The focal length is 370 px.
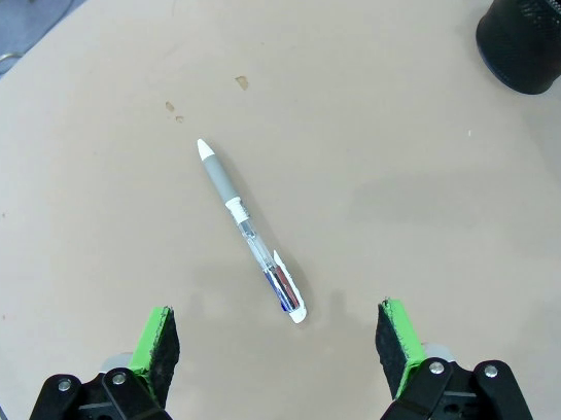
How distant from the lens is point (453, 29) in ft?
0.822

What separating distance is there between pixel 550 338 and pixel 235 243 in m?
0.247

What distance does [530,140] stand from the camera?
9.26 inches

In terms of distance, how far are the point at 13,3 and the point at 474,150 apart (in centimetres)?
214.0

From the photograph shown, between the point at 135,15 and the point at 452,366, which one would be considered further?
the point at 135,15

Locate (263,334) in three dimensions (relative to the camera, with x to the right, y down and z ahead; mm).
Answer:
(-11, 83, 239)

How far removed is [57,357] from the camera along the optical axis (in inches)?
9.92

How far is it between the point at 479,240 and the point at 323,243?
0.109 metres

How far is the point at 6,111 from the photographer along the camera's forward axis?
0.934 ft

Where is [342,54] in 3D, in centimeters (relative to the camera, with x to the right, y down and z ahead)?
(4.6, -11.5, 25.7)

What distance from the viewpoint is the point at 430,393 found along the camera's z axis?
84 millimetres

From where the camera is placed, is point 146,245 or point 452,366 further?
point 146,245

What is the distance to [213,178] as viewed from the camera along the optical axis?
0.247m

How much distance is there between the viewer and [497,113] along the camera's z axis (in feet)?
0.788

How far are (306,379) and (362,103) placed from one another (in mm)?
193

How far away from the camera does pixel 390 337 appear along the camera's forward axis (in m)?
0.123

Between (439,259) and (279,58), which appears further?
(279,58)

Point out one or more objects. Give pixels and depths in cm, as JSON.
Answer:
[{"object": "whitish-silver pen", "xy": [249, 235], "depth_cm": 24.1}]
